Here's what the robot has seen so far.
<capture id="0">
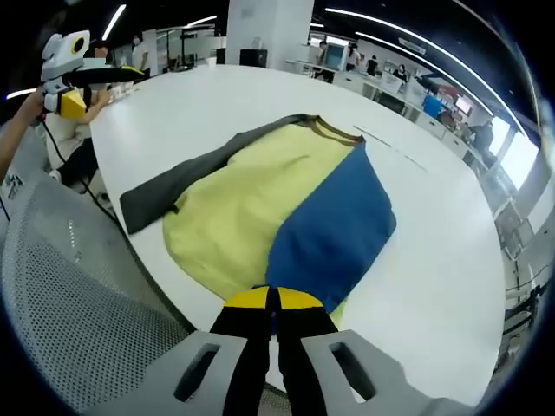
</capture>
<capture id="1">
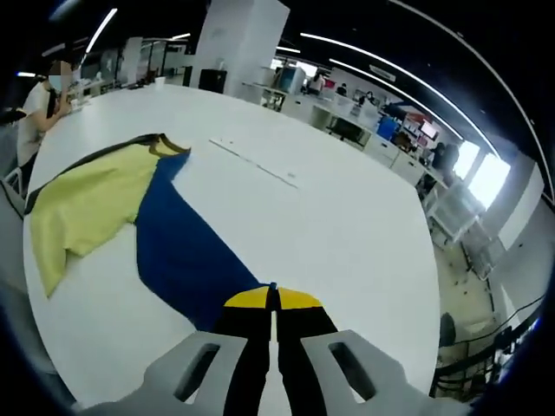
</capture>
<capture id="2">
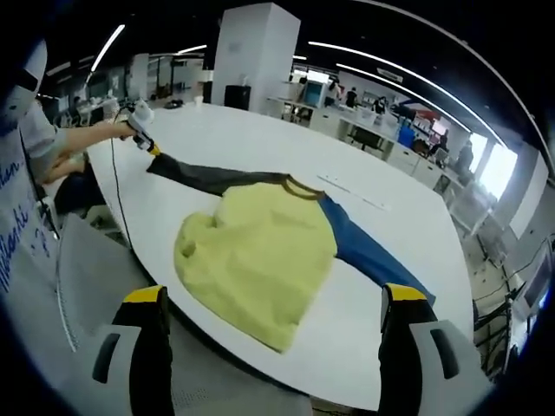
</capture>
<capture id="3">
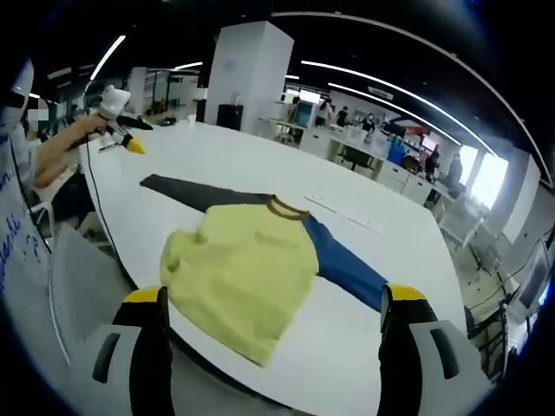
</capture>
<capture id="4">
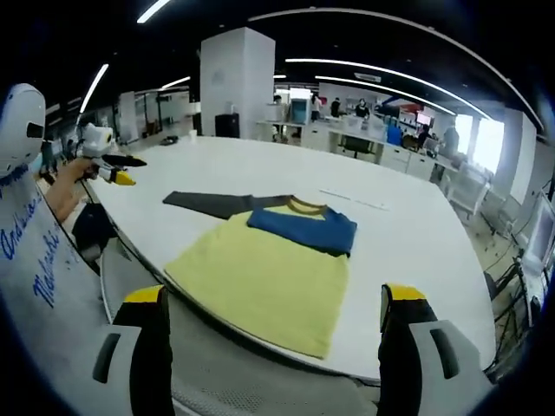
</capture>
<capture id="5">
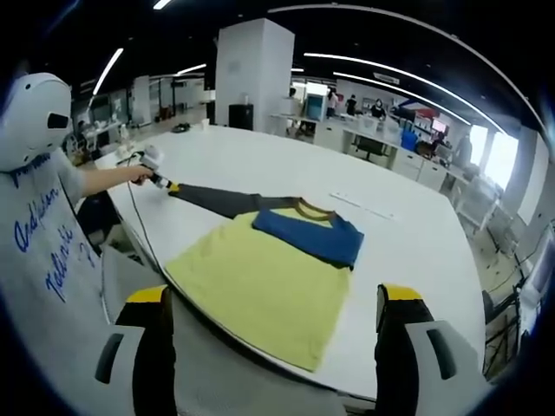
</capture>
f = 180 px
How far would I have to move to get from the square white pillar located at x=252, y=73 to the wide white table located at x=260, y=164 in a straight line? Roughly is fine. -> 99 inches
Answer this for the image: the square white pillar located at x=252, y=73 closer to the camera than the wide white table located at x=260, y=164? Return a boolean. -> false
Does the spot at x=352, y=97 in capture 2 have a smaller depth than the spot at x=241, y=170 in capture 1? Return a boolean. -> false
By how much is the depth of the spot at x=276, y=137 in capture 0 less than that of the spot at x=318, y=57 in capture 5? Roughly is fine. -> 162 inches
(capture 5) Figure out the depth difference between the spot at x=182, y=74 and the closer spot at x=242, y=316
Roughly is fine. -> 167 inches
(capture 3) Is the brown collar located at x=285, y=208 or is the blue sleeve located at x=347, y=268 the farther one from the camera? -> the brown collar
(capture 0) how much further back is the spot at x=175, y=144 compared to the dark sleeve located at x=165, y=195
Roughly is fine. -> 4 inches
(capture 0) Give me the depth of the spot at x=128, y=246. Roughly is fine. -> 8 inches
